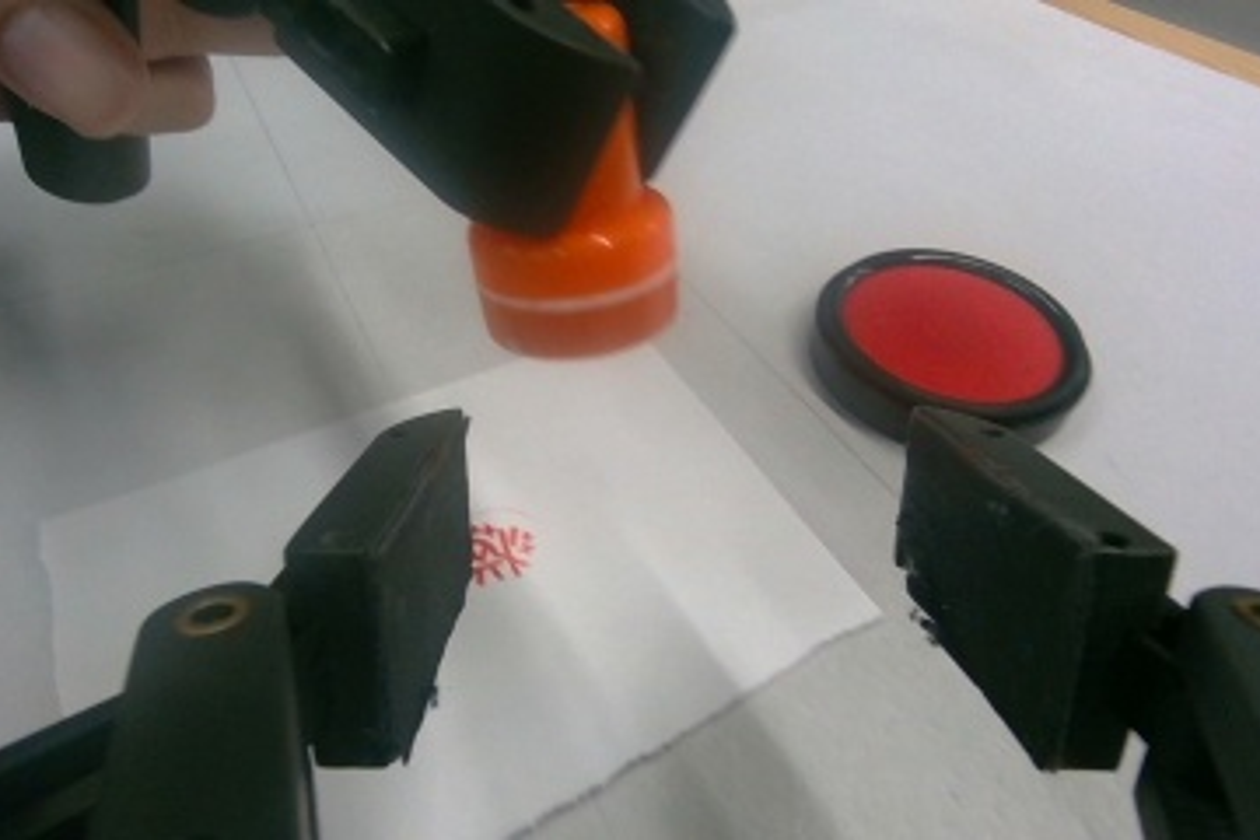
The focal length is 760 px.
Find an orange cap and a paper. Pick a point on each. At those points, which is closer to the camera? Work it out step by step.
Orange cap: pixel (579, 285), depth ~ 8.9 cm
Paper: pixel (663, 586), depth ~ 15.8 cm
Compare the depths: 8.9 < 15.8
Closer: orange cap
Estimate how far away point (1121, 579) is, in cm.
6.6
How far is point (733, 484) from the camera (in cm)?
17.7
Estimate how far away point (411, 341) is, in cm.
20.9
